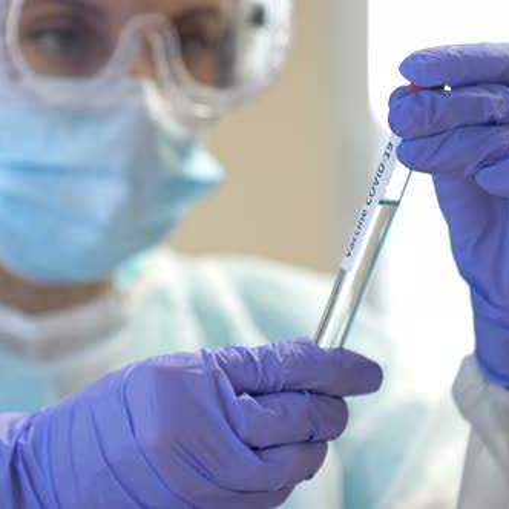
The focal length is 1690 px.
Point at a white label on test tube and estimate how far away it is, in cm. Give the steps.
Location: (371, 201)
Endpoints: (345, 270), (397, 137)
Span in pixels = √((397 − 345)² + (270 − 137)²) = 143 px
Real span ≈ 5.8 cm
Distance = focal length × real span / span in pixels = 1690 × 5.8 / 143 = 68.5 cm
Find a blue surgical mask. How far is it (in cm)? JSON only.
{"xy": [72, 180], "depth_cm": 90.0}
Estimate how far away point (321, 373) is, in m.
0.69
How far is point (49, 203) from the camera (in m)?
0.90
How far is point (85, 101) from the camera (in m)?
0.89
